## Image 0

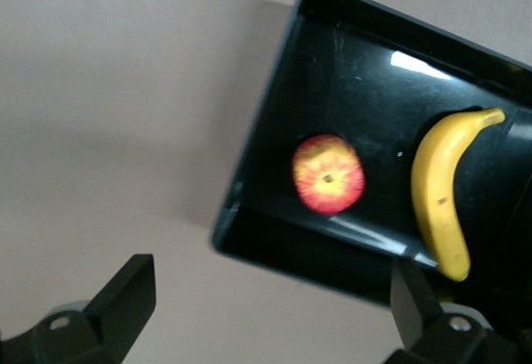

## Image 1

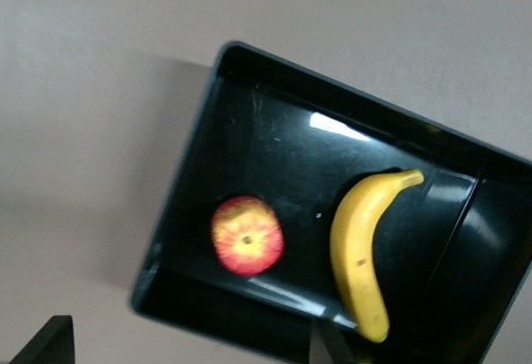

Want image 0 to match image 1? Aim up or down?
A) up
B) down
A)
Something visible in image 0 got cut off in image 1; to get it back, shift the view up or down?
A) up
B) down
B)
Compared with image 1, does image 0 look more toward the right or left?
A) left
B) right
A)
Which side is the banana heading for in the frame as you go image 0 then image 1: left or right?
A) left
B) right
A)
